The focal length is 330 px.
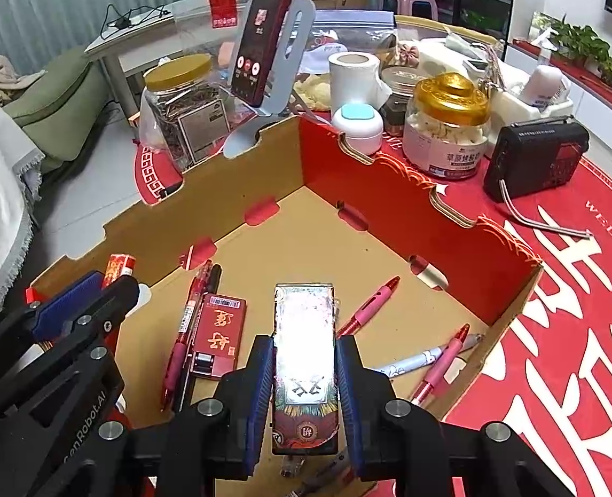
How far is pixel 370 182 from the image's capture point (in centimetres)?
26.4

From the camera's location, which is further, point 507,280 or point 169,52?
point 169,52

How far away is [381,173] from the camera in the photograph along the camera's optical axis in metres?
0.249

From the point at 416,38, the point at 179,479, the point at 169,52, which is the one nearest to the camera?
the point at 179,479

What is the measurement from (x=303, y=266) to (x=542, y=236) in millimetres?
260

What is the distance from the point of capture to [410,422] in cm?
6.8

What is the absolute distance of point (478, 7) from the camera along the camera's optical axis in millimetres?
1433

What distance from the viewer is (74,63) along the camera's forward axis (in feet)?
3.862

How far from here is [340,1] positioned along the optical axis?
45.96 inches

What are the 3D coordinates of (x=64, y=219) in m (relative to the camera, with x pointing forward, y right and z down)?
(1.045, -0.953, -0.123)

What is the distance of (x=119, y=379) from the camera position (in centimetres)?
9.9

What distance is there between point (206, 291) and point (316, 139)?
6.53 inches

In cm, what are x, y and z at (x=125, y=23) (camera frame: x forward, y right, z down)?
(94.0, -71.9, -91.2)

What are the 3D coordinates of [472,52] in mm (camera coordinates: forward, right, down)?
(354, 229, -274)

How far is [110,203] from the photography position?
1.068 meters

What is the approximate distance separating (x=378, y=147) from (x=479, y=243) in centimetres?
21.6

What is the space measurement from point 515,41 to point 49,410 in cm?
216.1

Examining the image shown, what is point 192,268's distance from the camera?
29.6 cm

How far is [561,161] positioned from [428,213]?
0.781 ft

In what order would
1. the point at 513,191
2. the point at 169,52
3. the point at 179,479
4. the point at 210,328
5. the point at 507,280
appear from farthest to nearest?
1. the point at 169,52
2. the point at 513,191
3. the point at 210,328
4. the point at 507,280
5. the point at 179,479

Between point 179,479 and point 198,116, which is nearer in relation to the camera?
point 179,479

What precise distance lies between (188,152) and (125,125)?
135.7cm

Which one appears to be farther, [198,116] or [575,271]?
[198,116]
